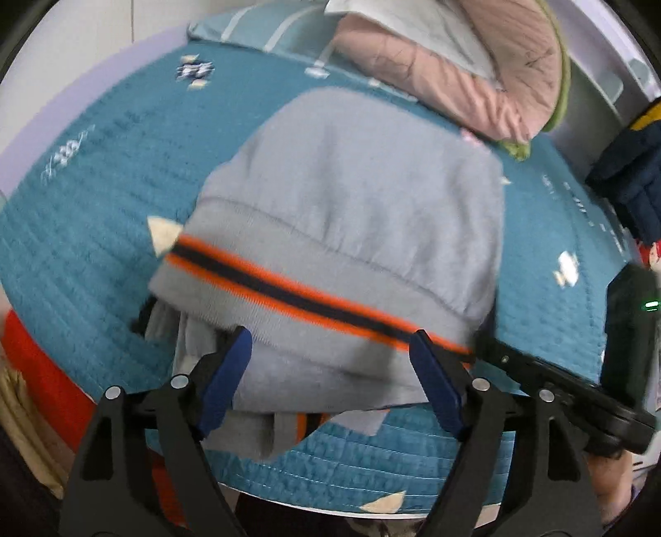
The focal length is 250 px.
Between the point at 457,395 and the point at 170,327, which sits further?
the point at 170,327

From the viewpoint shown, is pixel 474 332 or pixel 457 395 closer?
pixel 457 395

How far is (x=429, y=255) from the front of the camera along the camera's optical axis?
0.154 meters

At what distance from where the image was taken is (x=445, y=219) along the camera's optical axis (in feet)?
0.554

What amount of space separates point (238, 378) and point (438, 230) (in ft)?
0.496

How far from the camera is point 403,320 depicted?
132 mm

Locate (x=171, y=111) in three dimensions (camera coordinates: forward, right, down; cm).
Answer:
(22.2, -19.7, -19.2)

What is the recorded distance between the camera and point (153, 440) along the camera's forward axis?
0.100m

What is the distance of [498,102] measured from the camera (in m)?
0.305

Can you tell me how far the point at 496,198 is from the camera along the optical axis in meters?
0.190

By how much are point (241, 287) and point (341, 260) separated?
0.053m

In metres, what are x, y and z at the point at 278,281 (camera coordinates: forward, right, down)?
(0.117, -0.025, 0.007)

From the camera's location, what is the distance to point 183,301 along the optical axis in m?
0.104

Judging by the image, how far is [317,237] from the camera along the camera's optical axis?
0.136 metres

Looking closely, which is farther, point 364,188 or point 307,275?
point 364,188

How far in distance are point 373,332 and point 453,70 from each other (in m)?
0.449

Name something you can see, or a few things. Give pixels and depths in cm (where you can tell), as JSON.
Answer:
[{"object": "pink puffy quilt", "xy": [455, 70], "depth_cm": 29.6}, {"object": "teal quilted bedspread", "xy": [103, 174]}]

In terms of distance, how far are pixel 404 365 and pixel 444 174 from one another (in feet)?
0.510
